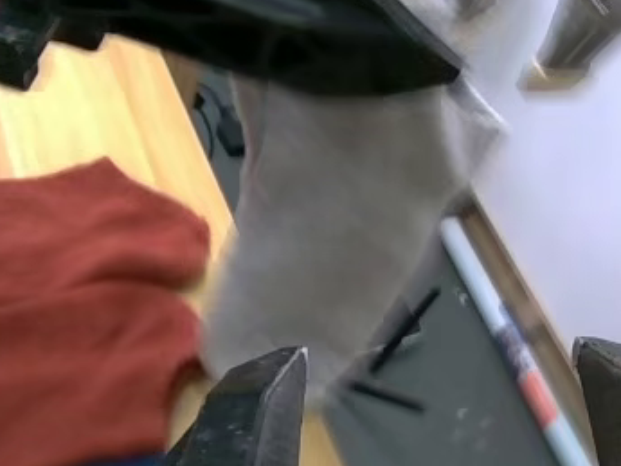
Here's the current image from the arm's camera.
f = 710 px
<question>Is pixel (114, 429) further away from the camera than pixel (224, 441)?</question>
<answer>Yes</answer>
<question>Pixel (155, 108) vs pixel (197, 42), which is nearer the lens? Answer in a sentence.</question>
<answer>Between pixel (155, 108) and pixel (197, 42), the one that comes first in depth is pixel (197, 42).</answer>
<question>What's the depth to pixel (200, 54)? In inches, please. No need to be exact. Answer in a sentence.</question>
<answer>Relative to the camera, pixel (200, 54) sits at a depth of 5 in.</answer>
